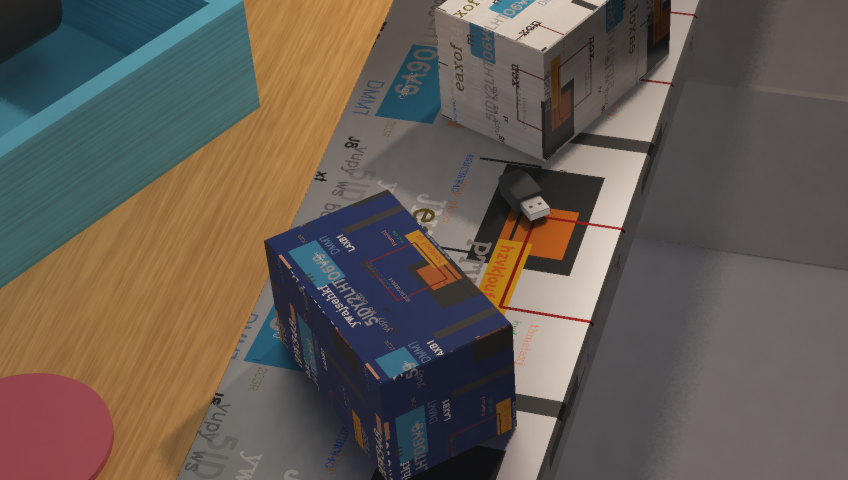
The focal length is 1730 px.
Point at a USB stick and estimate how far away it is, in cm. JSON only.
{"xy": [523, 194], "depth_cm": 93.3}
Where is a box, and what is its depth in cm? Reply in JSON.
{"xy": [393, 335], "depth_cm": 77.4}
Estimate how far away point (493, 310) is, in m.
0.78
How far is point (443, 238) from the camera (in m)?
0.93
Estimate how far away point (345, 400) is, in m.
0.81
